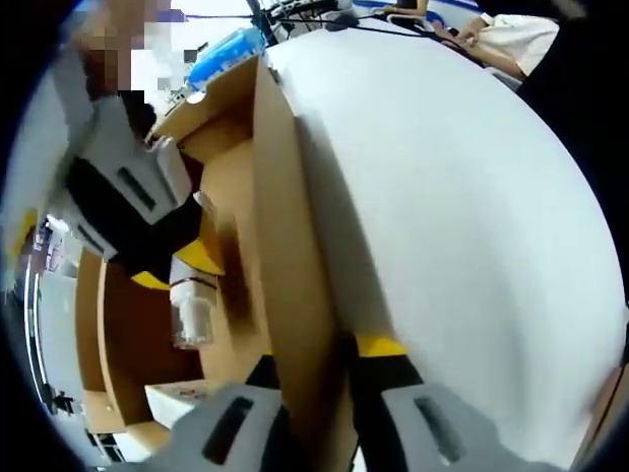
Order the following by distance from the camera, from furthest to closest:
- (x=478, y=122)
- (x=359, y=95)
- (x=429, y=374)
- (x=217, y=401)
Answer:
(x=359, y=95)
(x=478, y=122)
(x=429, y=374)
(x=217, y=401)

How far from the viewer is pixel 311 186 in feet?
0.562

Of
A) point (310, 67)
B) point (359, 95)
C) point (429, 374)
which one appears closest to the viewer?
point (429, 374)

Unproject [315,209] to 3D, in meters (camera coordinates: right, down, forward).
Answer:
(0.001, -0.020, 0.162)

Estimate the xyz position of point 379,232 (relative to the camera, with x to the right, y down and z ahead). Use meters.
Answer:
(0.043, -0.002, 0.138)

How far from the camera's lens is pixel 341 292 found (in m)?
0.133

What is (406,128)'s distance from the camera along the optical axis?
0.530ft

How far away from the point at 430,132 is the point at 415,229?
97 mm

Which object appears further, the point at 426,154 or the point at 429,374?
the point at 426,154

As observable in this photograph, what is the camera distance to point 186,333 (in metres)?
0.097

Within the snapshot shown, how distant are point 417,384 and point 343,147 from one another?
0.177m

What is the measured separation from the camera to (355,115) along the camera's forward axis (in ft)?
0.617

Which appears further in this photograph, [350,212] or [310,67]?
[310,67]

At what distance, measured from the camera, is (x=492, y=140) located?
0.128 m

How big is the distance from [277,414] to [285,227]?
0.237 ft

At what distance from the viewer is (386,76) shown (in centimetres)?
20.2

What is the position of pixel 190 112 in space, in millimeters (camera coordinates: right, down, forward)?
(-135, -132, 173)

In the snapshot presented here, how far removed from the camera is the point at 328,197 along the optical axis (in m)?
0.162

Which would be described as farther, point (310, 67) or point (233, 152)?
point (310, 67)

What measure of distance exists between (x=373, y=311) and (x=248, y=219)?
0.125 meters

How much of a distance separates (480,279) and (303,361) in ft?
0.376

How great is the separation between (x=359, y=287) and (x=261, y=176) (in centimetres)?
8.9

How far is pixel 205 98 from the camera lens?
0.548 ft
